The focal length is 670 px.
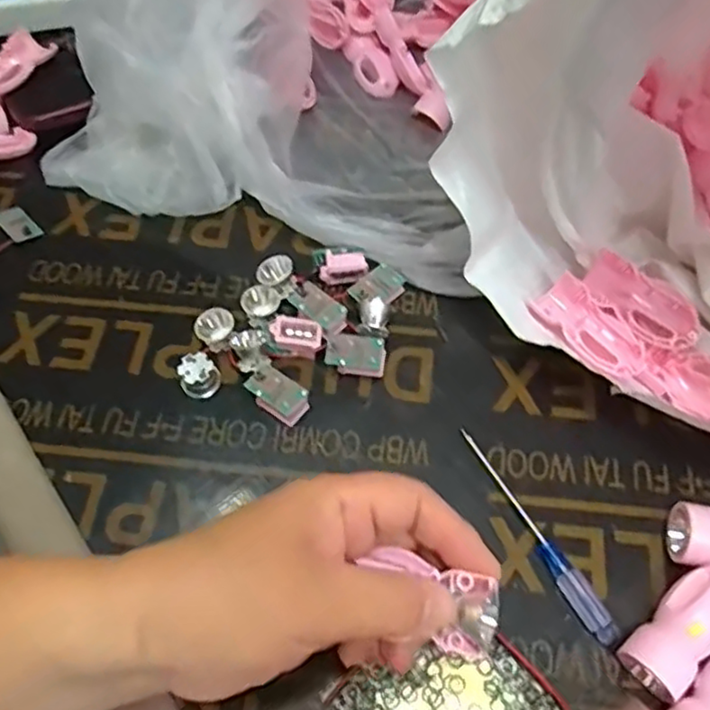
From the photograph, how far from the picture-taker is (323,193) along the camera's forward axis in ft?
1.457

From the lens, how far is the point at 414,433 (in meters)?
0.384

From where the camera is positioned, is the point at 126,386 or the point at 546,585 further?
the point at 126,386

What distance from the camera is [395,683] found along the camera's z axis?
31.8 cm

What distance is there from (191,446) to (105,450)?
4.8 cm

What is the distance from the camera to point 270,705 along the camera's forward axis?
32.2 cm

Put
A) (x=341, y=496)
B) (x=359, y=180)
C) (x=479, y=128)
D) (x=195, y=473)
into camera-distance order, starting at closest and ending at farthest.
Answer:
(x=341, y=496)
(x=479, y=128)
(x=195, y=473)
(x=359, y=180)

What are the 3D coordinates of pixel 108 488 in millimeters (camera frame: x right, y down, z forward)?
(-134, 73, 368)

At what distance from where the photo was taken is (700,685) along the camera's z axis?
306 mm

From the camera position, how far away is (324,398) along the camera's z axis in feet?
1.297

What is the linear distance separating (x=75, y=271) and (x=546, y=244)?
0.297 m

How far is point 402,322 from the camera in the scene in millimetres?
423

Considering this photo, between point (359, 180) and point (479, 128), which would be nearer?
point (479, 128)

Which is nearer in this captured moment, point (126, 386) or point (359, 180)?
point (126, 386)

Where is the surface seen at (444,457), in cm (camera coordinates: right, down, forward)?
(5.0, 5.7, 37.7)

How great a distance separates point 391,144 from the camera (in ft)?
1.599

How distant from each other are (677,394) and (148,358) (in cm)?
30.3

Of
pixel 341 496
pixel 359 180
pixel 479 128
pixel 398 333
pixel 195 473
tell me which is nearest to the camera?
pixel 341 496

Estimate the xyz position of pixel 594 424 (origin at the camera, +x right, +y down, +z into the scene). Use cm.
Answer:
(13.7, 4.0, 38.5)

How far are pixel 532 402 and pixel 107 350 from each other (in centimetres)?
25.7

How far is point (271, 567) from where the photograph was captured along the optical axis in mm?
242

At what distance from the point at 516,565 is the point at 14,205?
15.74 inches

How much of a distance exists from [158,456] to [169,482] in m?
0.019
